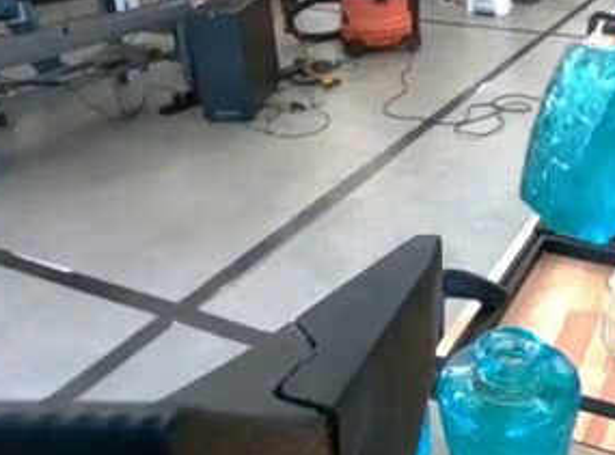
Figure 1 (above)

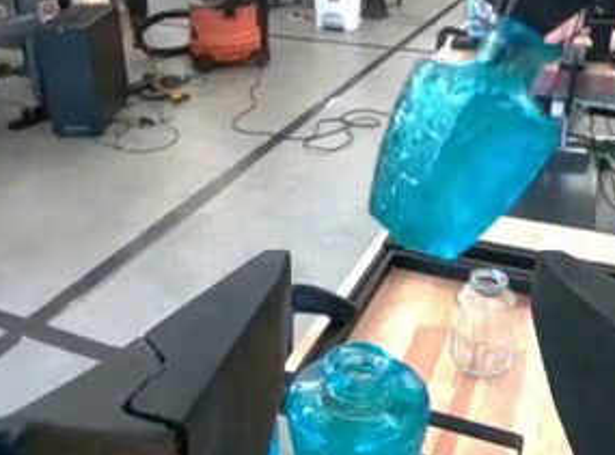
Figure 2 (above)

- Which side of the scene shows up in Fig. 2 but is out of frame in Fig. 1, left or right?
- Right
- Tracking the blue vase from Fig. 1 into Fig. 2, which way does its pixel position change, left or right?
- Left
